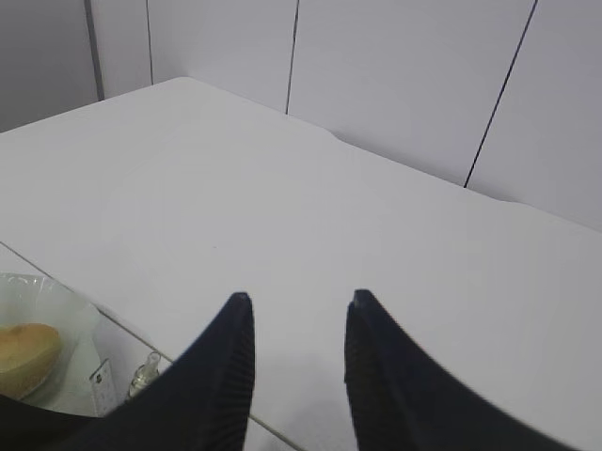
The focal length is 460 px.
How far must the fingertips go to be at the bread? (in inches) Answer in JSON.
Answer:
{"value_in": 14.8}
